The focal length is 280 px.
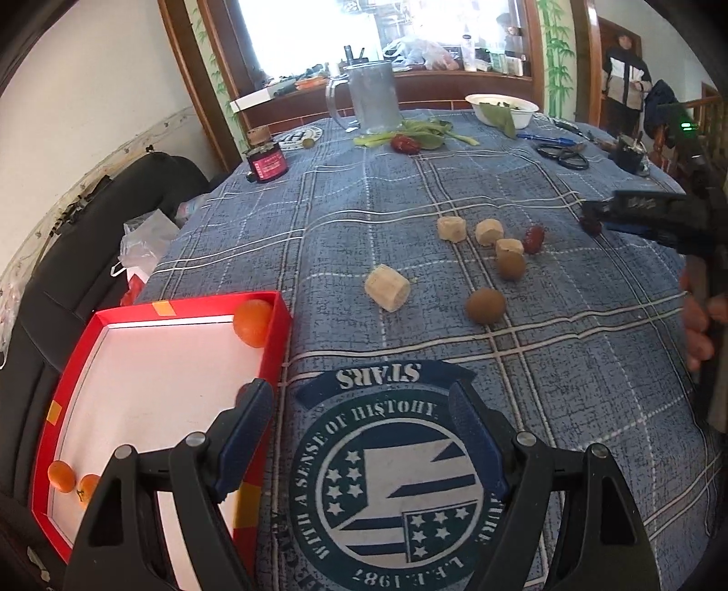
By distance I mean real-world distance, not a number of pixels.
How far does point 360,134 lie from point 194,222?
1.060 feet

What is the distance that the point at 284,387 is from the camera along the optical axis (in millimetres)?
163

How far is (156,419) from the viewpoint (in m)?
0.154

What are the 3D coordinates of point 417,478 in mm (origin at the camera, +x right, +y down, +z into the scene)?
(28, 86, 120)

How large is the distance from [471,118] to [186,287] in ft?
1.943

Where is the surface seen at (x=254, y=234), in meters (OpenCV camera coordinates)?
(-0.121, -0.083, 0.294)

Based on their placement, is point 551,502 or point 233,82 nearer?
point 551,502

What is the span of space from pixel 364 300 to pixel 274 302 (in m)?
0.064

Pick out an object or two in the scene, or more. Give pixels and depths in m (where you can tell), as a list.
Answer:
- red box (91, 345)
- red date (533, 239): 0.197 m
- table (568, 363): 0.137 m

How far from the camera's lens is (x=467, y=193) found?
0.265 metres

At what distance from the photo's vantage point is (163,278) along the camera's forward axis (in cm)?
27.5

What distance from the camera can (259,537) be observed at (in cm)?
10.6

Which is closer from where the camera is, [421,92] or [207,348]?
[207,348]

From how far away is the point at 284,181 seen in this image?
375 millimetres

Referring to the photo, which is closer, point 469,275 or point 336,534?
point 336,534

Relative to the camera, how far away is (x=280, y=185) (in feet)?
1.203

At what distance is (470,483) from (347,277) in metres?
0.166

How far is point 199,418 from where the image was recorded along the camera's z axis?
15.5 centimetres
